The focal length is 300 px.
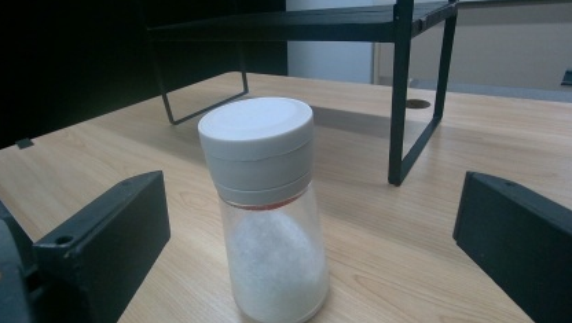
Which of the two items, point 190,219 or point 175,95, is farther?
point 175,95

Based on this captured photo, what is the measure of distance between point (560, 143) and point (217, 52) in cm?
101.8

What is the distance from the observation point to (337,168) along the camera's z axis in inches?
14.44

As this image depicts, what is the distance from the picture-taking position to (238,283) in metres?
0.19

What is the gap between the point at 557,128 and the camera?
1.318 ft

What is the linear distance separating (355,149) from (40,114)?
1.11 metres

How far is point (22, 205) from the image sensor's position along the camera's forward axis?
1.194ft

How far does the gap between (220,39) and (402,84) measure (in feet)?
0.74

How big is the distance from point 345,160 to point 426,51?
1369mm

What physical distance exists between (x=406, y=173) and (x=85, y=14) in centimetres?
118.0

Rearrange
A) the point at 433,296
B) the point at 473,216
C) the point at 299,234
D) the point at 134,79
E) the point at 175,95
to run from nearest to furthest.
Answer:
1. the point at 473,216
2. the point at 299,234
3. the point at 433,296
4. the point at 175,95
5. the point at 134,79

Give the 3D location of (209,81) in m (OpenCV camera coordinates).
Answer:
(-0.212, -0.221, 0.827)

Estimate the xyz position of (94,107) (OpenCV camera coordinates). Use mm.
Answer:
(-736, -206, 1135)

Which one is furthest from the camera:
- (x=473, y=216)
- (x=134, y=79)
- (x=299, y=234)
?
(x=134, y=79)

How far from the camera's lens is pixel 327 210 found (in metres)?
0.30

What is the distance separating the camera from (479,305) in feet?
0.65

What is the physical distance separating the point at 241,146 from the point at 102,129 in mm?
556

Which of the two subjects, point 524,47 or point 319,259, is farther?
point 524,47

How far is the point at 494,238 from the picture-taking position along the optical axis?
7.9 centimetres

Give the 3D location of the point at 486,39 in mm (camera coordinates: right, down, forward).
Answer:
(880, -539, 1310)

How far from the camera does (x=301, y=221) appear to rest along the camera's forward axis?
0.16m

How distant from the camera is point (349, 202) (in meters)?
0.31

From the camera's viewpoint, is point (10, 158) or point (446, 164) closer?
point (446, 164)
